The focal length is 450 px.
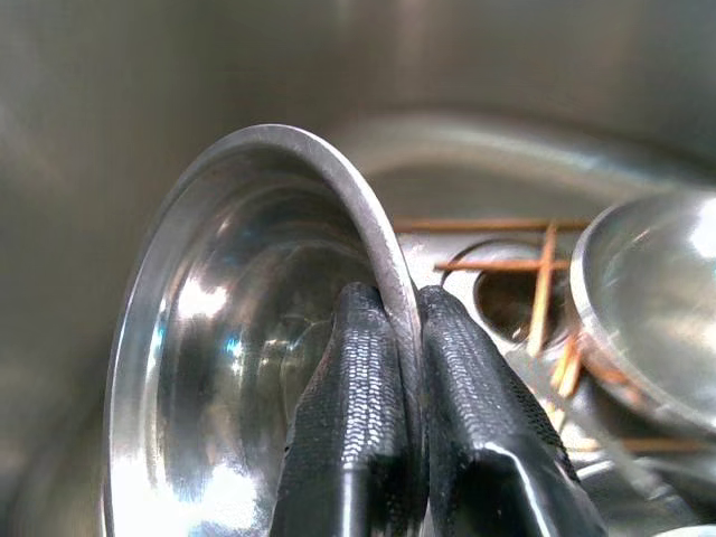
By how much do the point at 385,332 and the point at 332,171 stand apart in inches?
1.56

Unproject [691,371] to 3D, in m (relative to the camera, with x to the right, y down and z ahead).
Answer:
(0.183, 0.059, 0.251)

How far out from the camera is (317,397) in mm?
65

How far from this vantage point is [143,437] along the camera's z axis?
17.4 centimetres

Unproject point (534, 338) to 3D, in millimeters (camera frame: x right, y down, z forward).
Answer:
(114, 48, 297)

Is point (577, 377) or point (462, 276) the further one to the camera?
point (462, 276)

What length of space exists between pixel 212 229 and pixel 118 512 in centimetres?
10.6

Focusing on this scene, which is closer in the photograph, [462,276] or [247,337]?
[247,337]

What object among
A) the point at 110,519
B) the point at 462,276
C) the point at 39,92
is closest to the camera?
the point at 110,519

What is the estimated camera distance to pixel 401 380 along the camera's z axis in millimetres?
72

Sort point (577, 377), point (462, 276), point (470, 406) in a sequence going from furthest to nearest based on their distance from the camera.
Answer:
1. point (462, 276)
2. point (577, 377)
3. point (470, 406)

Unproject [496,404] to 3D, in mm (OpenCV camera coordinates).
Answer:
(19, 19, 62)

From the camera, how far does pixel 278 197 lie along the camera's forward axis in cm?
14.9

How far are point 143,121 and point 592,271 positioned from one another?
0.266 m

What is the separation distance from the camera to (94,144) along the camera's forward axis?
0.213 m

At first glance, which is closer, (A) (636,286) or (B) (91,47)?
(B) (91,47)

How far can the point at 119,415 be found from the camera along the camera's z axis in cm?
17.4

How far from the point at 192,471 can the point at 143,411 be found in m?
0.030

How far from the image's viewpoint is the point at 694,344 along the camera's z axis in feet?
0.856

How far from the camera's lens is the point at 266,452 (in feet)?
0.555

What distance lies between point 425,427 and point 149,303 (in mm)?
142

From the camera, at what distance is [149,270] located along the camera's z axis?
176 mm

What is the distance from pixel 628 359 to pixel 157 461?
24.1 centimetres
